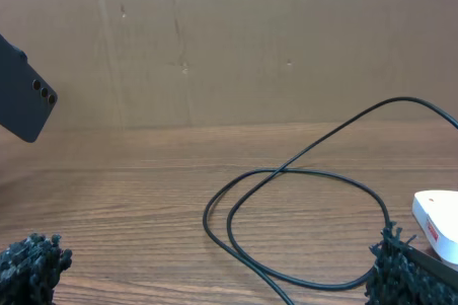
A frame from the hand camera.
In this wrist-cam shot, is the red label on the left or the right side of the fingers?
right
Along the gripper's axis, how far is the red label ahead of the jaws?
approximately 16.5 cm
